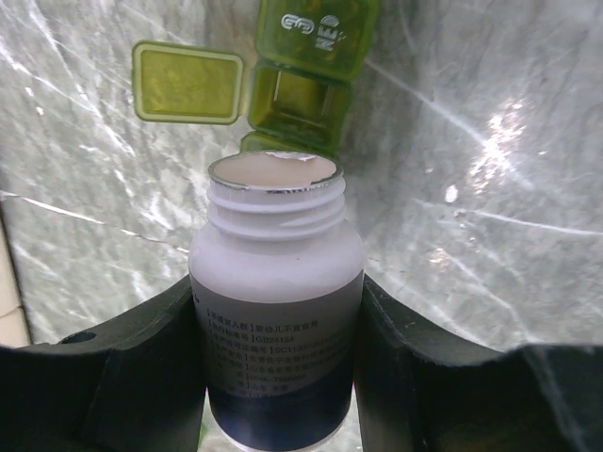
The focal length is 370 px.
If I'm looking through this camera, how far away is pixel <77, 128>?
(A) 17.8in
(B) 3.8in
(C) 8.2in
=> (C) 8.2in
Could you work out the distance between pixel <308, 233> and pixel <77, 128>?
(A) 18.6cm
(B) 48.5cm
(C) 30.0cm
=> (A) 18.6cm
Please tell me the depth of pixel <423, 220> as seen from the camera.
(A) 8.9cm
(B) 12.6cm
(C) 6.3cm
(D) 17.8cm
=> (D) 17.8cm
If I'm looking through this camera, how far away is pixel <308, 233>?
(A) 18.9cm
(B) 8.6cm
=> (B) 8.6cm
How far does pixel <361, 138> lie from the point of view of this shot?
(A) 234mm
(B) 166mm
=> (B) 166mm
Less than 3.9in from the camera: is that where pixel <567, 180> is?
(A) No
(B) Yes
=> (A) No
